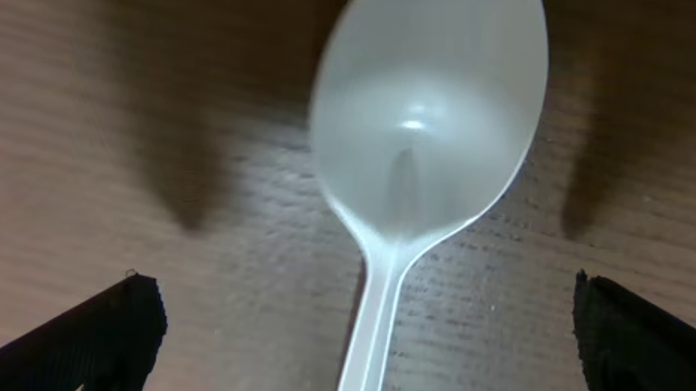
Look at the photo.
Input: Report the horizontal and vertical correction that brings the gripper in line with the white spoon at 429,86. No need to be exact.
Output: Needs 1 cm right and 4 cm up to point at the white spoon at 429,86.
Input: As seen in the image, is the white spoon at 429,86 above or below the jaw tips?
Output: In the image, the white spoon at 429,86 is above the jaw tips.
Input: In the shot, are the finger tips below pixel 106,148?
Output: Yes.
